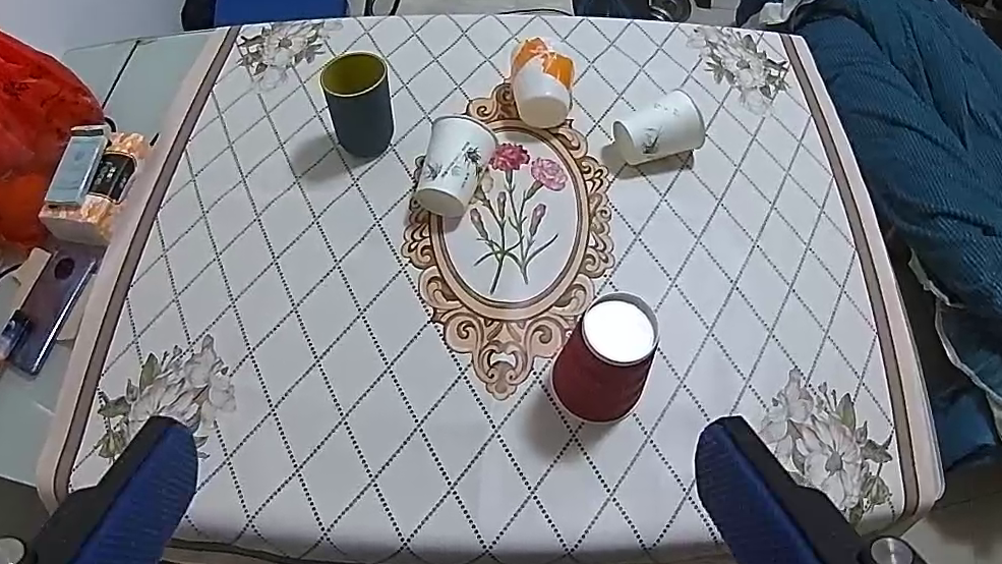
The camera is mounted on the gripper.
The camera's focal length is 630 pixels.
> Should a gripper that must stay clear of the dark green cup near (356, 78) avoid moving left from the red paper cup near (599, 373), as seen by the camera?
Yes
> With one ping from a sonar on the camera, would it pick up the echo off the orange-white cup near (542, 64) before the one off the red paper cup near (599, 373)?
No
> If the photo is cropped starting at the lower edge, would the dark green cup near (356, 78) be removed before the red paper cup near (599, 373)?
No
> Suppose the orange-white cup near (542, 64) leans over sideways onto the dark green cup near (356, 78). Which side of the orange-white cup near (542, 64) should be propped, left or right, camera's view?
Left
